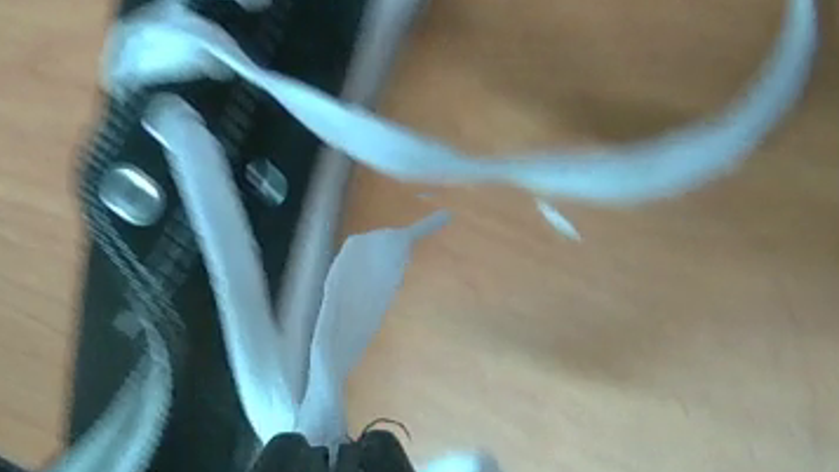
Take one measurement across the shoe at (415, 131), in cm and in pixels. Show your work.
Actual size: about 12.6 cm
Endpoints: (103, 67), (690, 188)
Size in the image = sqrt((690 - 103)^2 + (188 - 67)^2) = 599 px
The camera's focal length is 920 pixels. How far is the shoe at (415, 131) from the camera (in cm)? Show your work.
Depth = focal length * actual size / size in the image = 920 * 12.6 / 599 = 19.4 cm
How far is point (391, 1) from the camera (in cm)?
20.7
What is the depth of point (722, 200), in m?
0.19
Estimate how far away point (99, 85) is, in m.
0.28
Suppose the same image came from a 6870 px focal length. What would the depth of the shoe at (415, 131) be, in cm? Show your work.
Depth = focal length * actual size / size in the image = 6870 * 12.6 / 599 = 144.5 cm
